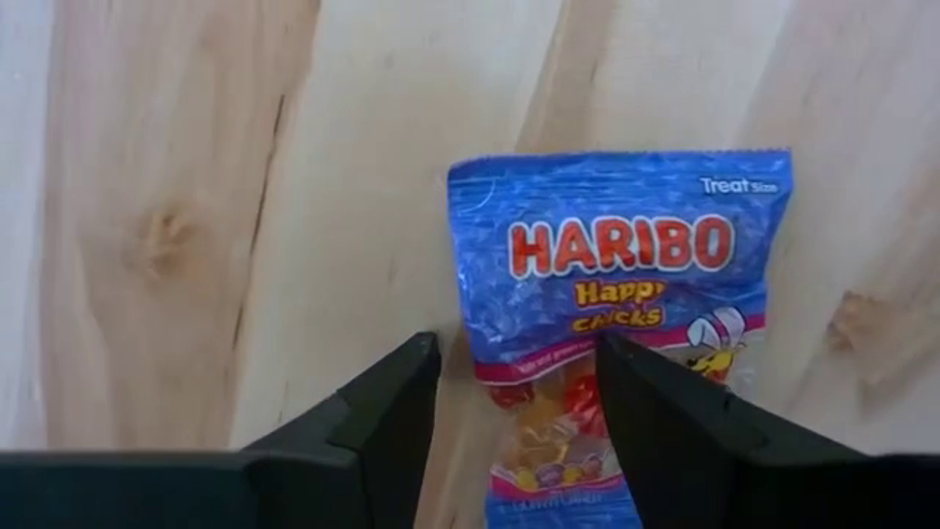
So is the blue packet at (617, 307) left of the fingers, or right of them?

Right, no doubt.

